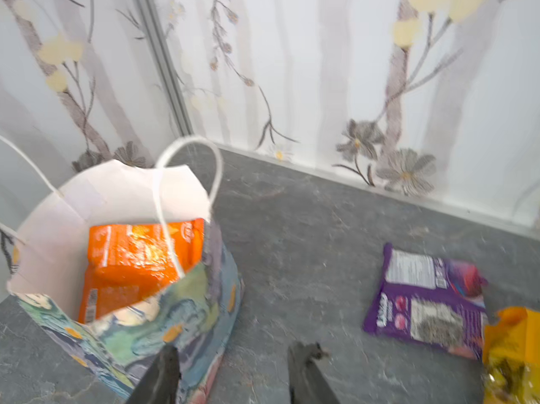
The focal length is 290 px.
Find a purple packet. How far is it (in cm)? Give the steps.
Location: (427, 308)
Edges: (421, 343), (442, 258)
Span in pixels = √((442 - 421)² + (343 - 258)²) = 88 px
Real span ≈ 11.8 cm
Depth = focal length × real span / span in pixels = 290 × 11.8 / 88 = 38.9 cm
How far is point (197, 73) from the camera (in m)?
0.735
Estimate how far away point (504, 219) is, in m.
0.507
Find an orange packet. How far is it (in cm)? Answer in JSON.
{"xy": [131, 268], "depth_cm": 33.5}
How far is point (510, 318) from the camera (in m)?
0.335
